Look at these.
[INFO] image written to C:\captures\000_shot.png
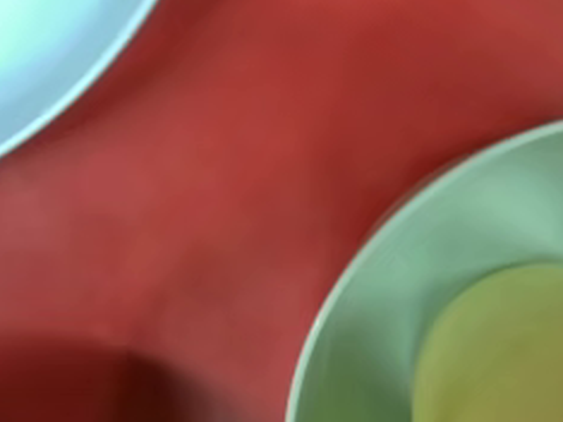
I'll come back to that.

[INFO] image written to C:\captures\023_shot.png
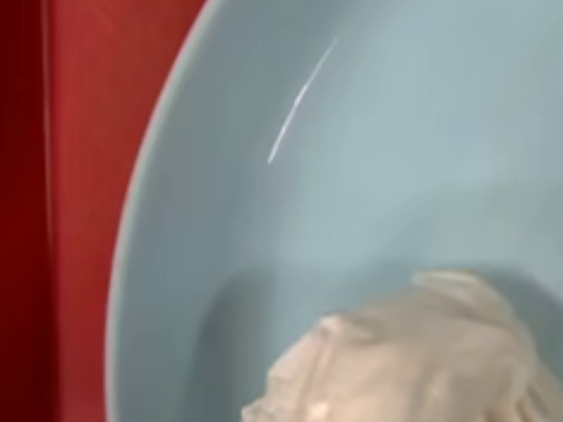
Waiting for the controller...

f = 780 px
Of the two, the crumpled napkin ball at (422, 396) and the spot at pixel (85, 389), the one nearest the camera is the crumpled napkin ball at (422, 396).
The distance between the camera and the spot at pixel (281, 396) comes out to 0.096 m.
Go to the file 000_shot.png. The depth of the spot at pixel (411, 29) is 0.162 m.
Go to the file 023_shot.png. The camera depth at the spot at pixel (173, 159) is 0.103 m.
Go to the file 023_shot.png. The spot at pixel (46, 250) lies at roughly 0.132 m from the camera.
